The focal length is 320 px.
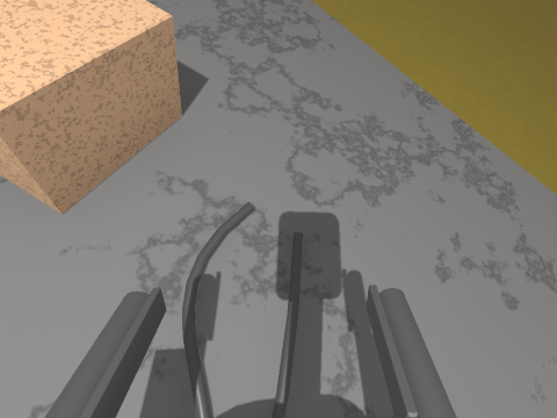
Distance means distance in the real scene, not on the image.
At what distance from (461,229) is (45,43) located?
0.912ft

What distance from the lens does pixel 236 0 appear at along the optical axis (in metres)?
0.336

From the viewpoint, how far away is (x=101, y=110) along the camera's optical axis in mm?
175

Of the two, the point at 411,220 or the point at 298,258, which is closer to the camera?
the point at 298,258

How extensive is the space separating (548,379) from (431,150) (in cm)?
18.8

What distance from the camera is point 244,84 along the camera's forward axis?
276mm

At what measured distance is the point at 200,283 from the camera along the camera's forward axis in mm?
186

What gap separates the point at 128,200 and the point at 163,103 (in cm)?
6.7

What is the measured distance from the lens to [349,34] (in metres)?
0.348

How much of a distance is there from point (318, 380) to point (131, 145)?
0.180 m

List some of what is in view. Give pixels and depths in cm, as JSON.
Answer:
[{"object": "box", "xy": [53, 87], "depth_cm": 14.5}]

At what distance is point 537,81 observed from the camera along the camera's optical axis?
1.880m

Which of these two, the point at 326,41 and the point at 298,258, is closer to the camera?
the point at 298,258

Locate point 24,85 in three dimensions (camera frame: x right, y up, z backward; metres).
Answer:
(-0.102, 0.050, -0.138)

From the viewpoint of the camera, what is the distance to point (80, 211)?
0.195m

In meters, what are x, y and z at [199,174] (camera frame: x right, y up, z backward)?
(-0.053, 0.023, -0.223)

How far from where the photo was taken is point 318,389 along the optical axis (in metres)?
0.169
